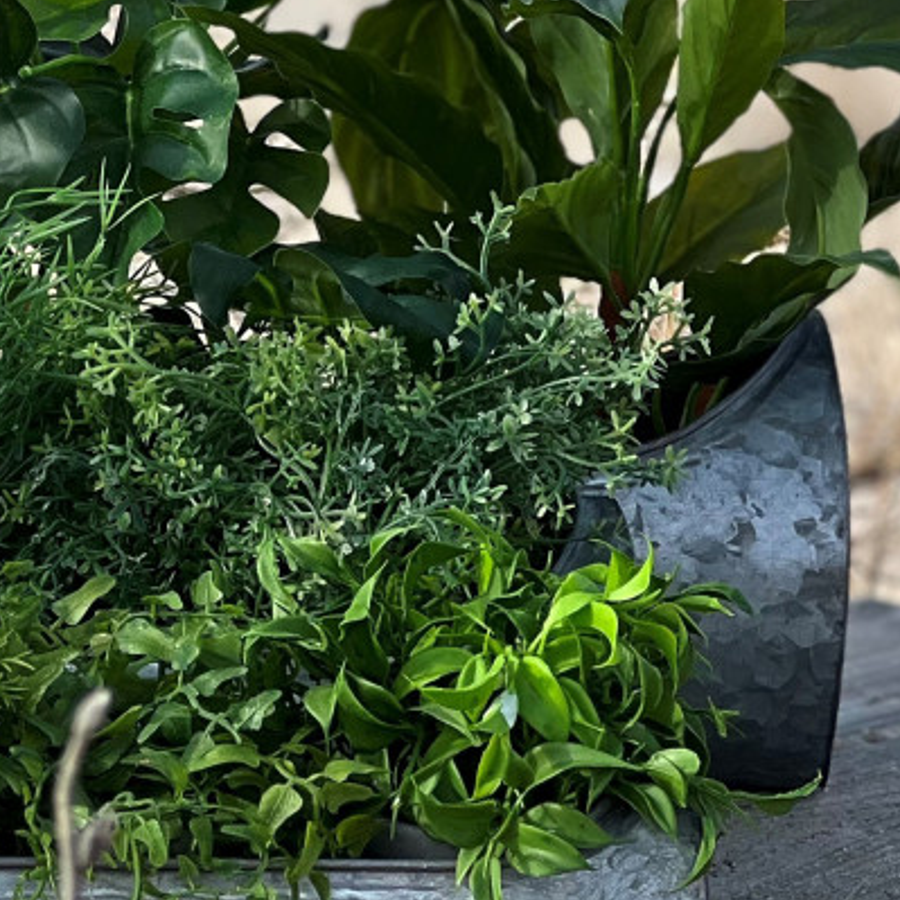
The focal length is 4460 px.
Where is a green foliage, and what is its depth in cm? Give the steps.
Position in the image: (391, 711)
Edge pixels: (66, 698), (695, 711)
Span in pixels = √((695 − 66)² + (711 − 698)²) = 629 px
Real span ≈ 20.2 cm
Depth = focal length × real span ÷ span in pixels = 4460 × 20.2 ÷ 629 = 143.2 cm
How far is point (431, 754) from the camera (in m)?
1.421
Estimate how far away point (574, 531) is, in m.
1.519
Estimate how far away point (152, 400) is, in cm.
147.8
